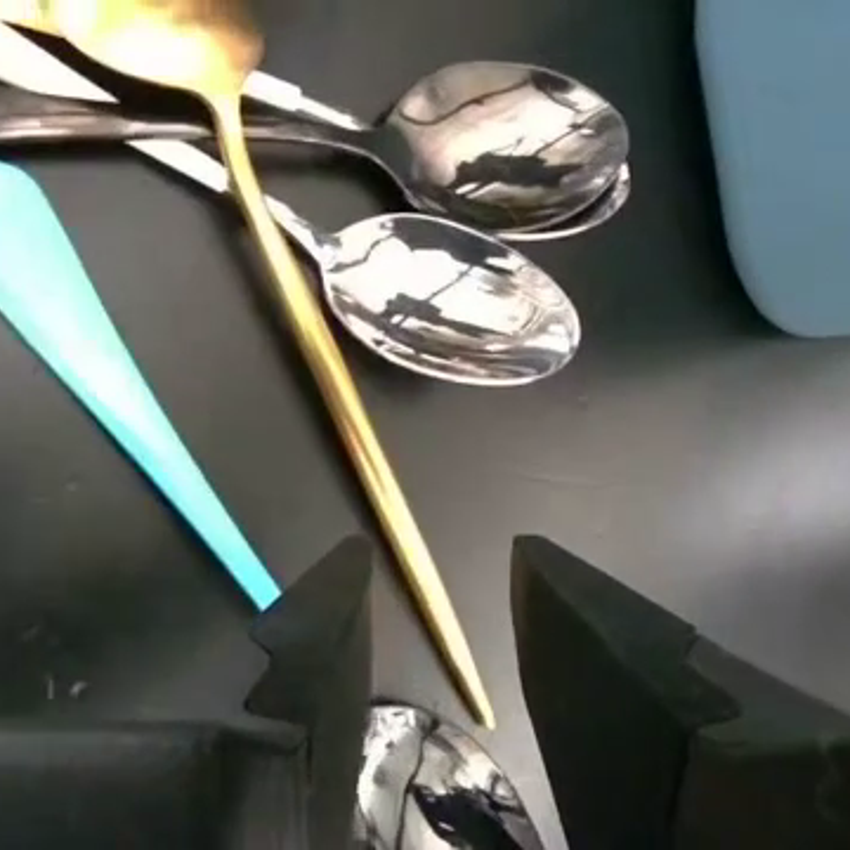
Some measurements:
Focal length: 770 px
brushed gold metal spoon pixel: (312,355)
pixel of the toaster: toaster not visible
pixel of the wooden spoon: not in view
